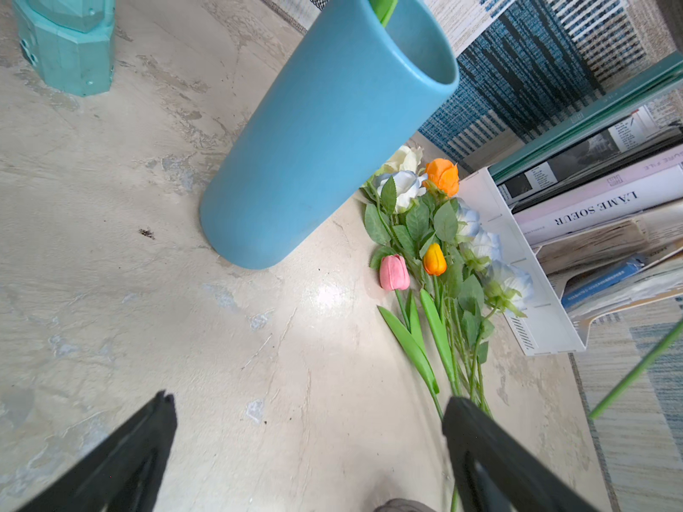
Q1. Tell me the sideways offset of the pink tulip relative to the end effector. Use centimetres. No need to be exact.
A1. 10 cm right.

Q2. Please report the up or down distance, in the wrist camera image, between the gripper's pointing line and the blue vase at (365, 79). Use centimetres. No need to be exact.
A2. 9 cm up.

Q3. I need to line up with the blue vase at (365, 79). How far sideways, in centimetres? No need to be exact.
A3. 2 cm right.

